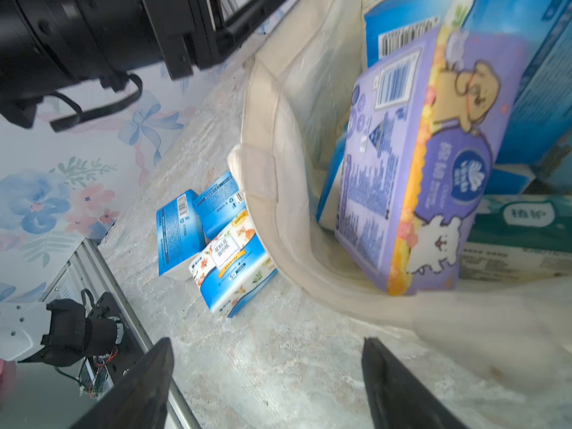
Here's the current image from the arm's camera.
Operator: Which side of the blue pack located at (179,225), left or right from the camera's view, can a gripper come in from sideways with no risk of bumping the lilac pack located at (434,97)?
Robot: left
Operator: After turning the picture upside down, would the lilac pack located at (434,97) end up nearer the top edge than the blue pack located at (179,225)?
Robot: no
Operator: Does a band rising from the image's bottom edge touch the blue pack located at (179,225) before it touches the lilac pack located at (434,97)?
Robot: yes
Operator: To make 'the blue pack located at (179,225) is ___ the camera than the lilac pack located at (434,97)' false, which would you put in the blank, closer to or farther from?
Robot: closer to
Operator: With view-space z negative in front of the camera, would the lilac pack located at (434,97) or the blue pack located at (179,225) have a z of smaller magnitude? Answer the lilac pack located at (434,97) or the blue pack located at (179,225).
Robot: the lilac pack
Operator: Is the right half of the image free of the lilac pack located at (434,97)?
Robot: no
